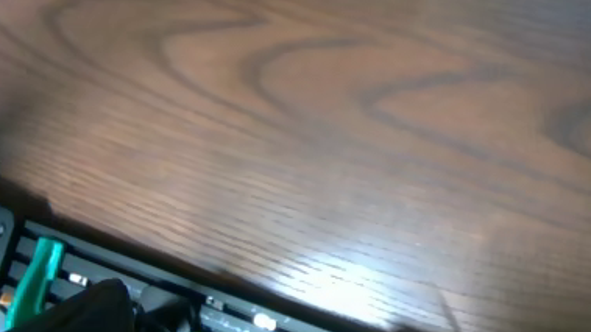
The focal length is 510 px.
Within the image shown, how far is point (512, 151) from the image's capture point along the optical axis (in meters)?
0.336

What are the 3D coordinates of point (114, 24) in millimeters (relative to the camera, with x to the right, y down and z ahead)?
(-155, -124, 460)

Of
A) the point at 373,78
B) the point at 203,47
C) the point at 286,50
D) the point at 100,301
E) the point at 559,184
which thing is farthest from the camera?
the point at 203,47

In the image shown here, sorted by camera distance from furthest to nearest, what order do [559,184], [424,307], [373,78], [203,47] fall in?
[203,47]
[373,78]
[424,307]
[559,184]

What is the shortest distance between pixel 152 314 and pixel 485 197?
0.819ft

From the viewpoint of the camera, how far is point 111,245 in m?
0.441

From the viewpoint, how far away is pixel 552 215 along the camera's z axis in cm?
32.4

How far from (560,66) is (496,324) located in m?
0.184

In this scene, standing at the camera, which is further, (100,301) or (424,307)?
(424,307)

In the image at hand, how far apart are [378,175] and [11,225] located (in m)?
0.294

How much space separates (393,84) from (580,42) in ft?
0.446

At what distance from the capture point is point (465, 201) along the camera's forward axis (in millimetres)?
345

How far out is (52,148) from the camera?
470mm

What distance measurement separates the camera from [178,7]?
1.440 feet

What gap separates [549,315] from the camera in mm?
320

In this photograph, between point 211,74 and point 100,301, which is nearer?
point 100,301

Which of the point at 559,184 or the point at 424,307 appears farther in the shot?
the point at 424,307

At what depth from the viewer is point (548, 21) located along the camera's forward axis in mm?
333

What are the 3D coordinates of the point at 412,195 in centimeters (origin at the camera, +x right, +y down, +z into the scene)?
(8.4, 2.1, 35.8)

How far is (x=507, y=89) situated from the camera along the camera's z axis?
34.0cm

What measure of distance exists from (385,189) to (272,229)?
92 millimetres

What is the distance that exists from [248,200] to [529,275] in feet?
0.694

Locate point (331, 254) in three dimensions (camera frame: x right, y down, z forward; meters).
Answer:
(0.027, 0.065, 0.376)
